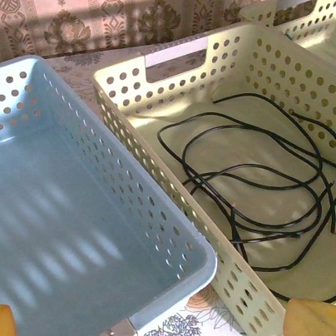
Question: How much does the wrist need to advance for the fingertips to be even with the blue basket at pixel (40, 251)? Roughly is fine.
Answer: Approximately 0.17 meters.

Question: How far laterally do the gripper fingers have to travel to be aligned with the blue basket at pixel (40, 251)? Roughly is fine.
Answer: Left by 0.09 meters.

